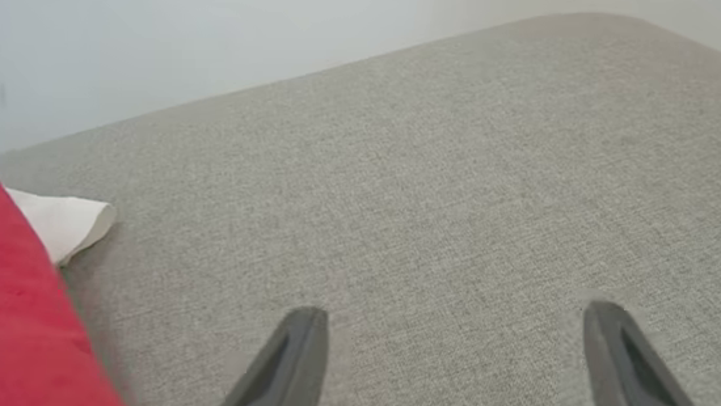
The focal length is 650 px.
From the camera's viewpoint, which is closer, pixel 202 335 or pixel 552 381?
pixel 552 381

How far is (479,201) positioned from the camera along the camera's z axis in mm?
269

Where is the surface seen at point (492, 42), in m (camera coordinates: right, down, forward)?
(0.093, -0.111, 0.458)

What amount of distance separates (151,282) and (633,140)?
0.219m

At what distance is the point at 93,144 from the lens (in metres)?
0.404

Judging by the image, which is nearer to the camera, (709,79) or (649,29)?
(709,79)

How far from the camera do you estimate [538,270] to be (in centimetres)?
22.6

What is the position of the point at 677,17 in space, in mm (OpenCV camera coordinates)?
(336, -200, 669)

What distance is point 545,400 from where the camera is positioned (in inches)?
7.07

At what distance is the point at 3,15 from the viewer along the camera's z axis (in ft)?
1.931

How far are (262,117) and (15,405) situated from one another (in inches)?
9.85

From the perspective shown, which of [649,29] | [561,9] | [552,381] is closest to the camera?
[552,381]

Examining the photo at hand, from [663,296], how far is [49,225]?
23.5cm

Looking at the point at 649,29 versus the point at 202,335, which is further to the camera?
the point at 649,29

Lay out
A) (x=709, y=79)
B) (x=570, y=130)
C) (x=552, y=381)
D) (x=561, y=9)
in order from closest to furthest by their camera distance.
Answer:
(x=552, y=381) < (x=570, y=130) < (x=709, y=79) < (x=561, y=9)

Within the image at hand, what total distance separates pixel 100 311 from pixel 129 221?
6.2cm

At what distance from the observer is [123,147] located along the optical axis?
1.281 ft

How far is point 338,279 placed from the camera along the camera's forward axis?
0.798 feet

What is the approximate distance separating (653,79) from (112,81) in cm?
46.2

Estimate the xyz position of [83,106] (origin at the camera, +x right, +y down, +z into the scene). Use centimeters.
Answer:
(-23.7, -8.0, 62.7)

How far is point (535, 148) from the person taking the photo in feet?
0.985

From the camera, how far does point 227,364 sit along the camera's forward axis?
8.56 inches

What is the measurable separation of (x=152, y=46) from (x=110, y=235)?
0.352 meters
